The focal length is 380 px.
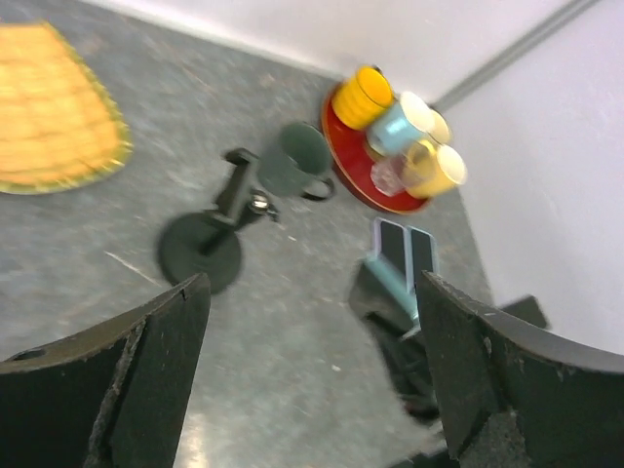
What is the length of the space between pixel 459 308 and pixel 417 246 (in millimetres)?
654

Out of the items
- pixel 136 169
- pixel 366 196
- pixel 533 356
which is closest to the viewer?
pixel 533 356

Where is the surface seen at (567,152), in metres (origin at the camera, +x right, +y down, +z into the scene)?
(0.509, -0.169, 0.769)

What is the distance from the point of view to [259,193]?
371 millimetres

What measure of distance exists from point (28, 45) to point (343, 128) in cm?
49.3

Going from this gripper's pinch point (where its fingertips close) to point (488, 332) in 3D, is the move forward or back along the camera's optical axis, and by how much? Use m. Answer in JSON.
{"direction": "back", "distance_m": 0.061}

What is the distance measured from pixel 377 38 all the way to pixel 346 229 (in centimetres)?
39.8

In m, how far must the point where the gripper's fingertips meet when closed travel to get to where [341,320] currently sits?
0.46

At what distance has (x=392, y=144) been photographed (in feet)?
2.38

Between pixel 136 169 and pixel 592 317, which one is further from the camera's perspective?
pixel 592 317

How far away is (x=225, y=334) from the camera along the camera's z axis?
484mm

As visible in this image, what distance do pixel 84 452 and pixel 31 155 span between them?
18.15 inches

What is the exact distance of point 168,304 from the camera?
109 mm

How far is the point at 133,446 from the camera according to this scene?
3.41 inches

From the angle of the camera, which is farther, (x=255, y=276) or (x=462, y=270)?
(x=462, y=270)

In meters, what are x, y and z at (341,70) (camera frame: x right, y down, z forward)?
(0.051, -0.349, 0.807)

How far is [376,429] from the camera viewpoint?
563 mm

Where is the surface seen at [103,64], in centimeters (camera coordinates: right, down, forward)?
(-28.9, -23.1, 51.2)

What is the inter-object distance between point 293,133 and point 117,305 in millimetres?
332

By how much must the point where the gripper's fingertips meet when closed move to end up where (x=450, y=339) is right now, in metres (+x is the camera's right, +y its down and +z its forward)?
(0.041, 0.012, -0.038)

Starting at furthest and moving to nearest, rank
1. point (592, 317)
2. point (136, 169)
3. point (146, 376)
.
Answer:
point (592, 317), point (136, 169), point (146, 376)

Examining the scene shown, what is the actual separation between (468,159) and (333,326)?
1.964 ft

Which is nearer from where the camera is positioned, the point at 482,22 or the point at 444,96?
the point at 482,22

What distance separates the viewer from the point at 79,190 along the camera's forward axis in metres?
0.44

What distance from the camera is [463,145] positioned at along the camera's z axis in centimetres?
95.3

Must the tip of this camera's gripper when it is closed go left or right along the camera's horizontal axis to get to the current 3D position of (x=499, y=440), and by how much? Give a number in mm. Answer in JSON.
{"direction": "right", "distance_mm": 41}

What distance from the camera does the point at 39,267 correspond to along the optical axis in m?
0.40
